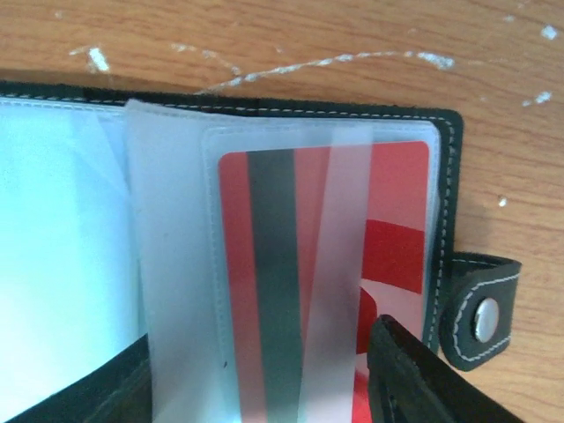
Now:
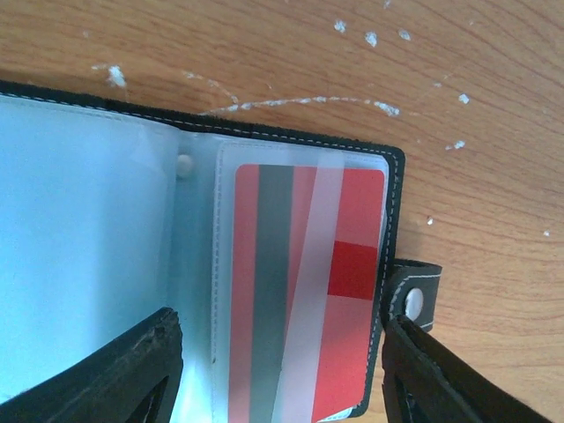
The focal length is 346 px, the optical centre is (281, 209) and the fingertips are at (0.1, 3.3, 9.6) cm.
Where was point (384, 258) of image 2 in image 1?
[439, 252]
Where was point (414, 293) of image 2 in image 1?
[487, 306]
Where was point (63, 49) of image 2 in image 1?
[37, 36]
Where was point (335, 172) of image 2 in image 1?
[358, 150]
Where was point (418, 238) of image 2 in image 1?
[485, 224]
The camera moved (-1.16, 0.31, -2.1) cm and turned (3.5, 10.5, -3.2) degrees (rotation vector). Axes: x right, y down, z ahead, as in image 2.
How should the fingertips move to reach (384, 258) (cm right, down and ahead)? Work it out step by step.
Match in image 1: (439, 252)
Lens distortion: small
Without the rotation = (439, 252) rotated by (-3.5, -10.5, 3.2) degrees = (366, 277)
Disparity in y = 277 - 258 = 19 px
Pixels from centre = 277 - 209 = 68 px
Depth = (focal length × move down - pixels from centre × move ahead) / disparity = (346 × 0.31 - 68 × (-2.1)) / 19 = (107.26 - (-142.8)) / 19 = 250.06 / 19 = 13.2 cm
Right of the camera = (x - centre x) × depth / focal length = (384 - 281) × 13.2 / 346 = 3.9 cm
Down from the camera = (y - centre y) × depth / focal length = (258 - 209) × 13.2 / 346 = 1.9 cm
From the fingertips = (right, down, depth) - fingertips = (3.9, 1.9, 13.2) - (0.1, 3.3, 9.6) = (3.8, -1.4, 3.6) cm
Would closing now pinch that exact spot? no
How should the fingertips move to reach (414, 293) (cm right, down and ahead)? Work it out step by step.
Match in image 1: (487, 306)
Lens distortion: small
Without the rotation = (487, 306) rotated by (-3.5, -10.5, 3.2) degrees = (406, 329)
Disparity in y = 329 - 293 = 36 px
Pixels from centre = 329 - 209 = 120 px
Depth = (focal length × move down - pixels from centre × move ahead) / disparity = (346 × 0.31 - 120 × (-2.1)) / 36 = (107.26 - (-252)) / 36 = 359.26 / 36 = 10.0 cm
Right of the camera = (x - centre x) × depth / focal length = (414 - 281) × 10.0 / 346 = 3.8 cm
Down from the camera = (y - centre y) × depth / focal length = (293 - 209) × 10.0 / 346 = 2.4 cm
From the fingertips = (right, down, depth) - fingertips = (3.8, 2.4, 10.0) - (0.1, 3.3, 9.6) = (3.7, -0.9, 0.4) cm
Would closing now pinch that exact spot? maybe
